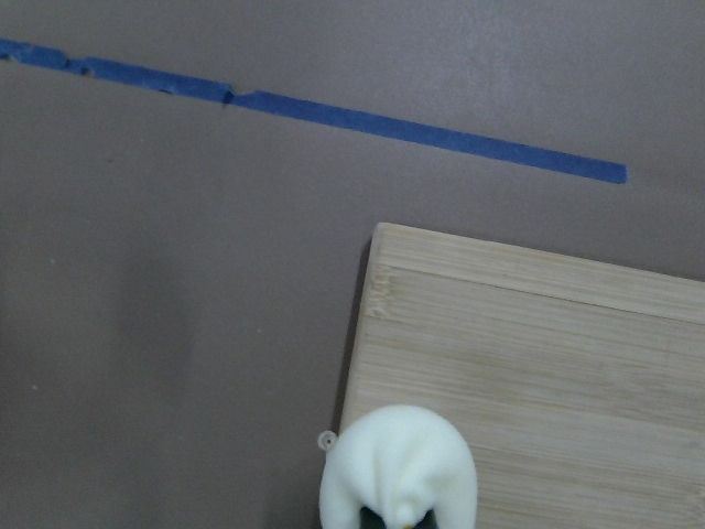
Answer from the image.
Operator: the camera and the bun seen at (399, 468) less than 10 centimetres apart? True or false?
Robot: False.
Operator: Find the real distance, not the image one, between the spot at (681, 436) and the bun seen at (399, 468). (in cm) Round it. Number only.
Robot: 15
Operator: Tell me how far into the scene the spot at (49, 416) sits, measured from the camera. (in cm) Round it. Number only.
Robot: 22
Operator: Let me know the depth of the spot at (160, 399). (in cm) Round it. Number only.
Robot: 22
Operator: please estimate depth for the spot at (126, 135)
(in cm) Round it. Number only.
Robot: 24
Operator: camera to the spot at (681, 436) distance pls
(in cm) Round it. Number only.
Robot: 22
